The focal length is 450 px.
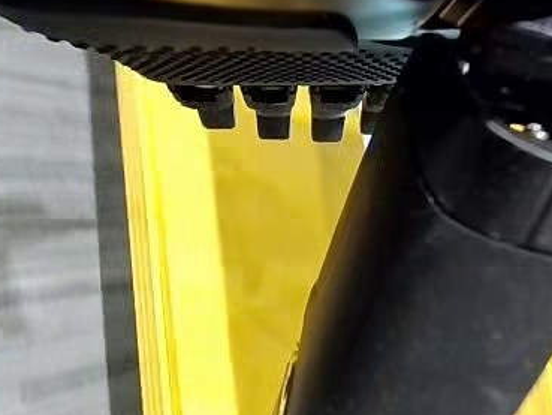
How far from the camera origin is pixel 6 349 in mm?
621

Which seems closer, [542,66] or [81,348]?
[542,66]

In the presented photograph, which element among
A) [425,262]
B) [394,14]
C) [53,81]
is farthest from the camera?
[53,81]

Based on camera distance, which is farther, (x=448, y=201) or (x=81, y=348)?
(x=81, y=348)

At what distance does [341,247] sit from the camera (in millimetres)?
101

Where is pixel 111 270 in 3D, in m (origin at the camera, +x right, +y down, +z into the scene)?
(-0.246, 0.092, 0.717)

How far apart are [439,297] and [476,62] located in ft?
0.14

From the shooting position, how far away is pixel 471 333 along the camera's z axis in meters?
0.09

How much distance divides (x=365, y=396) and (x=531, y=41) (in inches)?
3.04

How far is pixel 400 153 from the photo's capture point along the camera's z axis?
0.260 ft

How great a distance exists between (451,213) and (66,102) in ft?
2.31

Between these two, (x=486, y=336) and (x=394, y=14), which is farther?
(x=486, y=336)

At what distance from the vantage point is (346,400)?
10.4cm

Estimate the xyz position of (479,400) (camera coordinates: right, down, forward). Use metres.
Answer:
(0.041, 0.039, 0.092)

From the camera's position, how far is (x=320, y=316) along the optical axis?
10.7 centimetres

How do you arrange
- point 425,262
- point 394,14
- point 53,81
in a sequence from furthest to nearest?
1. point 53,81
2. point 425,262
3. point 394,14

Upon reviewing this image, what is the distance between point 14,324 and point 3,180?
0.19 m

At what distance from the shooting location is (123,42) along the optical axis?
2.94 inches

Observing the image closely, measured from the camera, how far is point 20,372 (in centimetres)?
63.3

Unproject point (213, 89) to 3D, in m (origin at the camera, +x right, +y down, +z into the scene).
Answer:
(-0.018, -0.034, 0.128)

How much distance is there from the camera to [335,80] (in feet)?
0.33

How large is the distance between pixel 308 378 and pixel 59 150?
0.65 m
